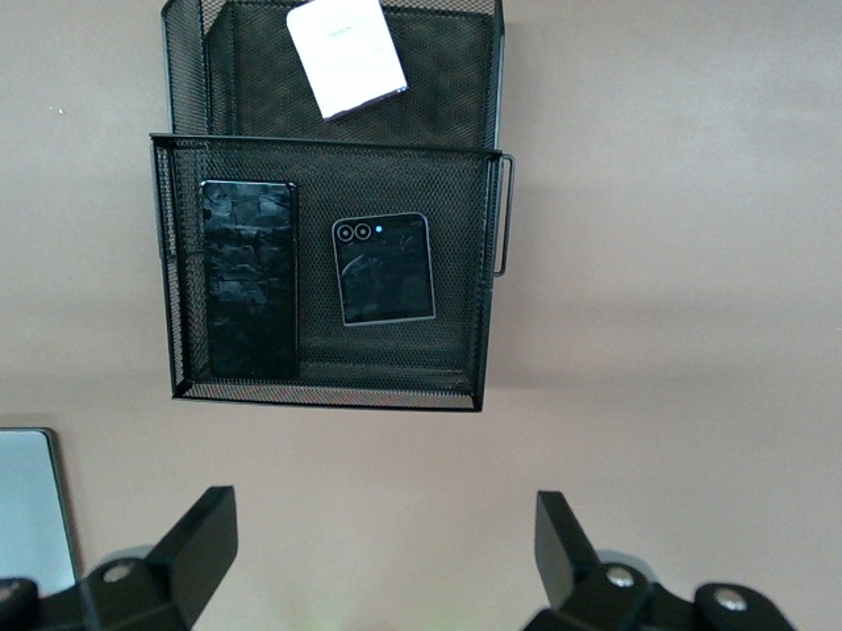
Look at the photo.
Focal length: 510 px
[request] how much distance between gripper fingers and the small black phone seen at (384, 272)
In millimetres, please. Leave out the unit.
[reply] 240
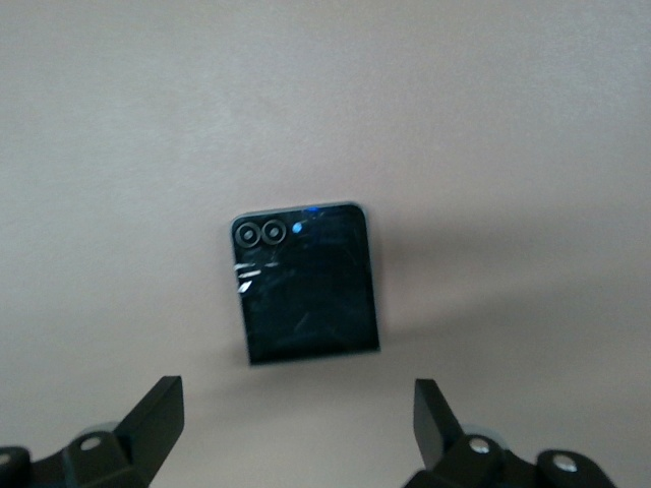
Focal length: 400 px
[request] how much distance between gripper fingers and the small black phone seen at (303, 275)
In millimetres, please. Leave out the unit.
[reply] 67
